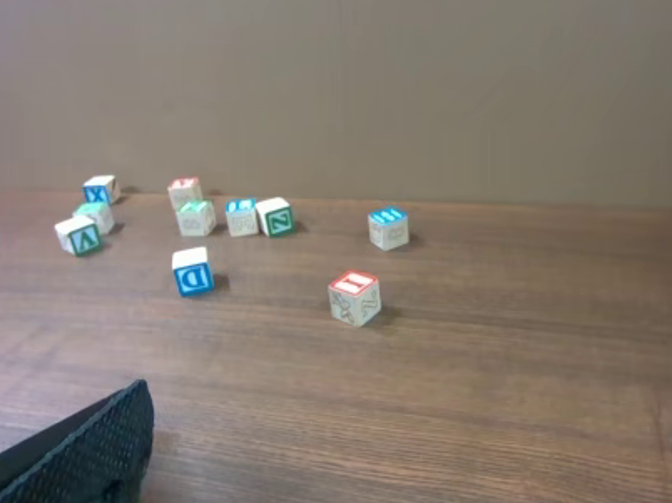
### A cursor meant for the pale cube located at (355,288) was placed on the blue-faced cube located at (191,266) by mistake. Which direction, as seen in this photo, corrects it: left or right? Format: JSON
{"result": "right"}

### Which way should the wrist shift in the image, left or right, to go from hovering above the pale cube located at (355,288) to hovering above the blue-faced cube located at (191,266)? Format: JSON
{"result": "left"}

